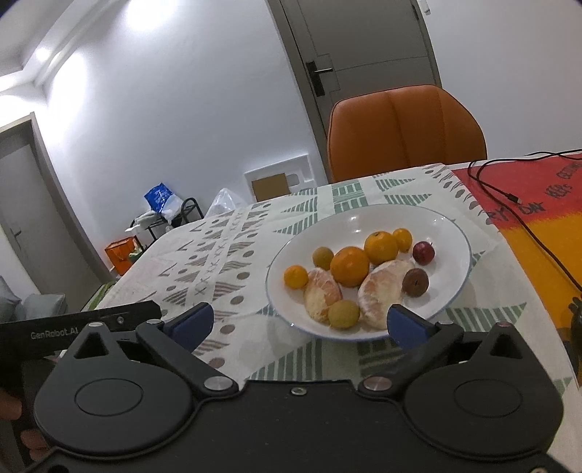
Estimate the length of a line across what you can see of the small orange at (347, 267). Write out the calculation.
Actual size ≈ 4.0 cm
Edges: (338, 282), (361, 249)
Apparent size = √((361 - 338)² + (282 - 249)²) = 40 px
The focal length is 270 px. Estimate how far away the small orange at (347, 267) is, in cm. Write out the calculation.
Depth = focal length × actual size / apparent size = 270 × 4.0 / 40 = 27.0 cm
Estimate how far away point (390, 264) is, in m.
0.26
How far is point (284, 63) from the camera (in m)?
1.40
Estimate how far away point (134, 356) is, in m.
0.07
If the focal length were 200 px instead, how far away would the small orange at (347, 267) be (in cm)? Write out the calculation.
Depth = focal length × actual size / apparent size = 200 × 4.0 / 40 = 20.0 cm
